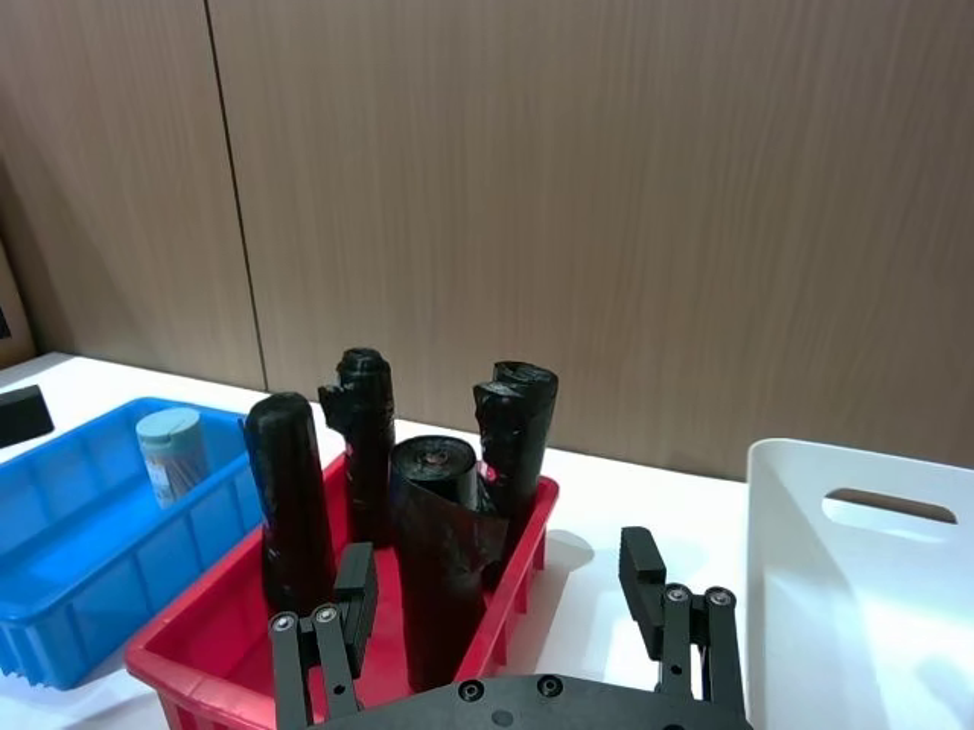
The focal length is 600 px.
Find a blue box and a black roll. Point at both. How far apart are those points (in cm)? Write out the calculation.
Blue box: at (82, 513), depth ≈ 51.4 cm
Black roll: at (279, 426), depth ≈ 34.4 cm
Offset in the image plane ≈ 24.8 cm
Depth offset = 51.4 - 34.4 = 17.0 cm
Distance = √(offset in the image plane² + depth offset²) = √(24.8² + 17.0²) = 30.1 cm
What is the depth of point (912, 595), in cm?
42.0
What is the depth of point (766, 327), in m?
0.52
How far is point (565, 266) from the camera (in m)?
0.56
